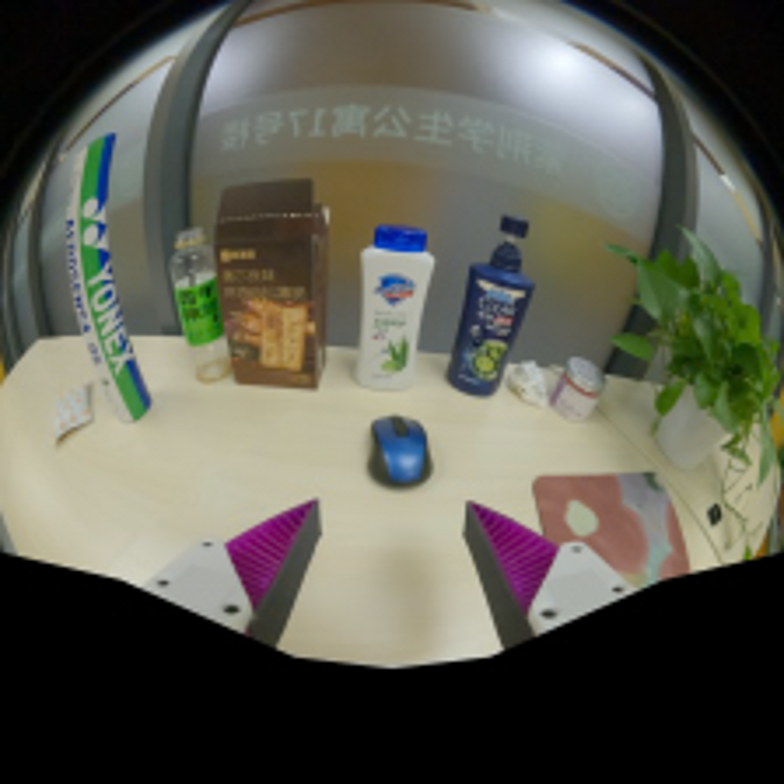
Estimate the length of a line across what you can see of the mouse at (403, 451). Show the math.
Real span ≈ 5.3 cm
Opposite edges: (372, 451), (428, 451)
Span in pixels = 428 − 372 = 56 px
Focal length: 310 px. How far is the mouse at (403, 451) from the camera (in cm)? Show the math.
Depth = focal length × real span ÷ span in pixels = 310 × 5.3 ÷ 56 = 29.3 cm
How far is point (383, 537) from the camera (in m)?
0.247
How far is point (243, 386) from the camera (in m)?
0.381
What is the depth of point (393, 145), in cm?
35.7
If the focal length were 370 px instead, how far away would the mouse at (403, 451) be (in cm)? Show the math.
Depth = focal length × real span ÷ span in pixels = 370 × 5.3 ÷ 56 = 35.0 cm
